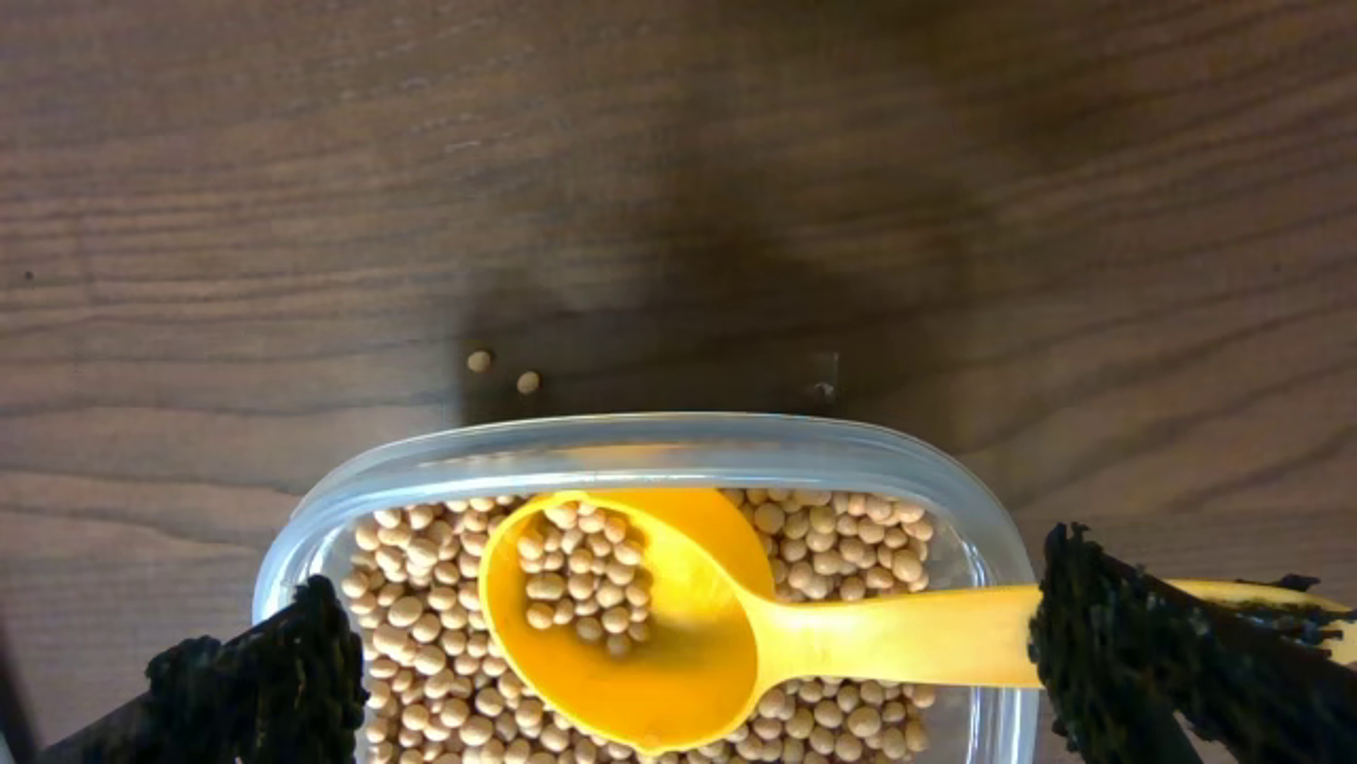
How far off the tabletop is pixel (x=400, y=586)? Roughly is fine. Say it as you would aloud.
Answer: five centimetres
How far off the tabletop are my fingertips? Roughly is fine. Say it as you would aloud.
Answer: eleven centimetres
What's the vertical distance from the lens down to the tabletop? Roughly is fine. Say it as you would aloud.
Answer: nineteen centimetres
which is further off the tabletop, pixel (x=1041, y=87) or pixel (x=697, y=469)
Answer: pixel (x=697, y=469)
